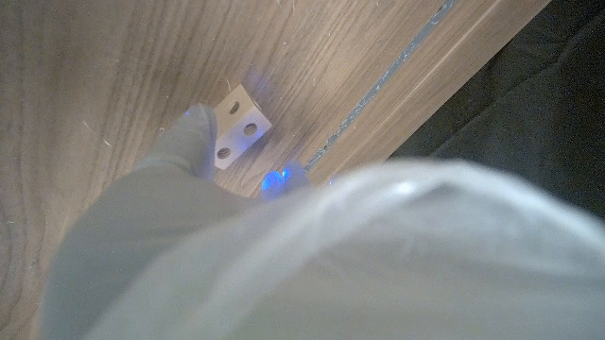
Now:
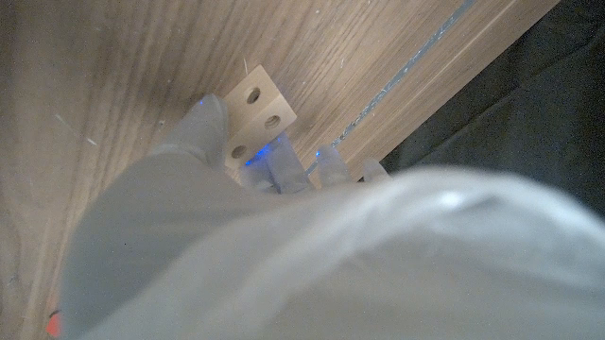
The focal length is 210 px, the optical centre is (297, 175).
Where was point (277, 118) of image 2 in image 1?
[255, 126]
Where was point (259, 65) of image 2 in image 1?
[239, 85]
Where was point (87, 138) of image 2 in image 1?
[104, 140]
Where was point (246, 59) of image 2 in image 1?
[228, 80]
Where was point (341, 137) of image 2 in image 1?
[325, 147]
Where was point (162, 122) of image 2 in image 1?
[162, 129]
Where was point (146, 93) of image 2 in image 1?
[149, 105]
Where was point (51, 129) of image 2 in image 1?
[78, 132]
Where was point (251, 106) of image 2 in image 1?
[232, 116]
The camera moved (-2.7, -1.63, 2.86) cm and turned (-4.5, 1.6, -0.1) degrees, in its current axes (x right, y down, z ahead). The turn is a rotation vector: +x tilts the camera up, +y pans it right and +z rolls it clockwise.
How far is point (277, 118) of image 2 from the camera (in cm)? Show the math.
Same point in image 1: (255, 126)
Lens distortion: small
With the camera's turn undone = (255, 126) rotated by (4.5, -1.6, 0.1) degrees = (248, 108)
Shift in x = 248 - 277 = -29 px
Pixels from centre = 248 - 297 = -49 px
Depth = (focal length · move right - pixels from centre · move ahead) / shift = (210 · (-2.7) - (-49) · 2.86) / (-29) = (-567 - (-140.14)) / (-29) = -426.86 / (-29) = 14.7 cm
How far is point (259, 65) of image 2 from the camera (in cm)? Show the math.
Same point in image 1: (239, 85)
Lens distortion: small, but non-square pixels can throw off triangulation
Estimated depth ≈ 13.8 cm
